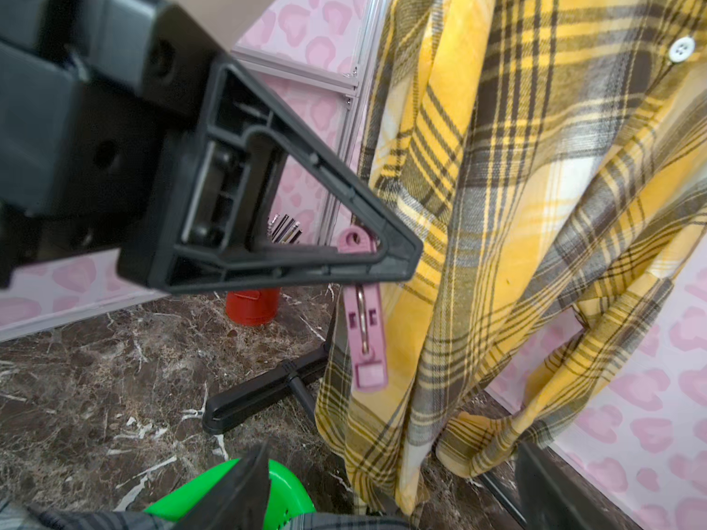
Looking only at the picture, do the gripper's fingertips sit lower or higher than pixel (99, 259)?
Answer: Lower.
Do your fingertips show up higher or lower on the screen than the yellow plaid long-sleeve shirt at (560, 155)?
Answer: Lower.
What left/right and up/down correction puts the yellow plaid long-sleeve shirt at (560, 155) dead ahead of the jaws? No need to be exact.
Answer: 11 centimetres right, then 5 centimetres up.
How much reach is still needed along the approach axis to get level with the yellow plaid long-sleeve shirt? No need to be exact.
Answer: Approximately 15 centimetres.
